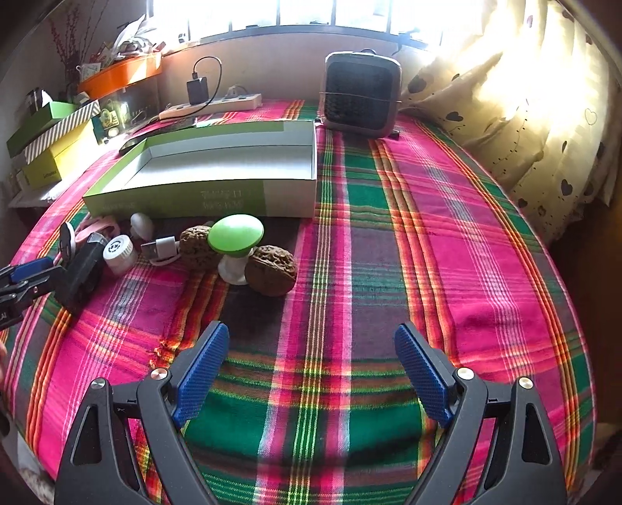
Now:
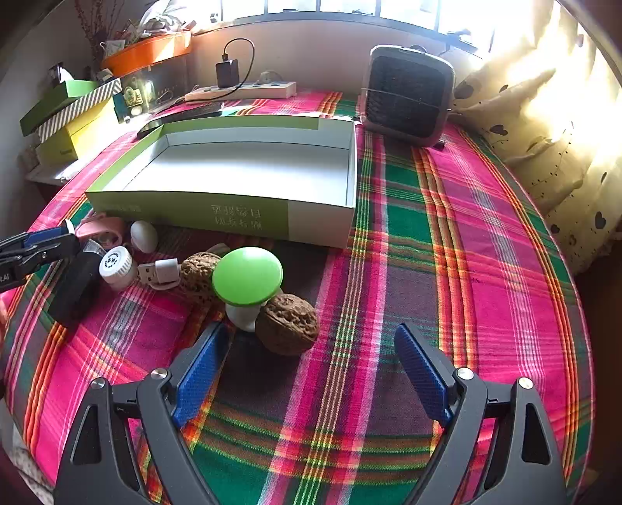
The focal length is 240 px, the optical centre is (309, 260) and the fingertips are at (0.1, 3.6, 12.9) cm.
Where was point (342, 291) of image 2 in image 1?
[314, 248]
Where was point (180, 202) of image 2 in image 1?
[172, 193]
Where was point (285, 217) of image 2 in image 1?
[262, 195]
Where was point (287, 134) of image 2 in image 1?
[256, 137]
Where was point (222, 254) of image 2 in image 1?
[213, 224]
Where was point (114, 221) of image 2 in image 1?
[111, 219]
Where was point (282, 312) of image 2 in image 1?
[265, 256]
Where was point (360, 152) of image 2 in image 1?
[322, 147]
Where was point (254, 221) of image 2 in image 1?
[237, 201]
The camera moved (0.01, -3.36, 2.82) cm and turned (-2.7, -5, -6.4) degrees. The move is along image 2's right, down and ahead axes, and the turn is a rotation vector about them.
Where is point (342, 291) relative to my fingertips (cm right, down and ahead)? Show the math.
In image 1: (314, 248)
Lens distortion: small
With the camera's turn undone = (314, 248) rotated by (2.7, 5, 6.4) degrees = (337, 238)
Disparity in y = 238 − 291 = -53 px
Pixels from centre = 238 − 260 = -22 px
Depth = (focal length × move down − pixels from centre × move ahead) / disparity = (240 × (-3.36) − (-22) × 2.82) / (-53) = (-806.4 − (-62.04)) / (-53) = -744.36 / (-53) = 14.0 cm
Right of the camera = (x − centre x) × depth / focal length = (342 − 309) × 14.0 / 240 = 1.9 cm
Down from the camera = (y − centre y) × depth / focal length = (291 − 260) × 14.0 / 240 = 1.8 cm
Offset = (right, down, depth) − fingertips = (1.9, 1.8, 14.0) − (0.1, 3.6, 12.9) = (1.8, -1.8, 1.1) cm
Between the fingers? no
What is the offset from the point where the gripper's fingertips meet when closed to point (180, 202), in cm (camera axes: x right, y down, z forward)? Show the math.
In image 1: (172, 193)
Lens distortion: too large to triangulate
Depth ≈ 14.1 cm
Right of the camera ≈ -8.6 cm
Down from the camera ≈ -3.9 cm
Offset = (right, down, depth) − fingertips = (-8.6, -3.9, 14.1) − (0.1, 3.6, 12.9) = (-8.7, -7.5, 1.2) cm
Between the fingers? no
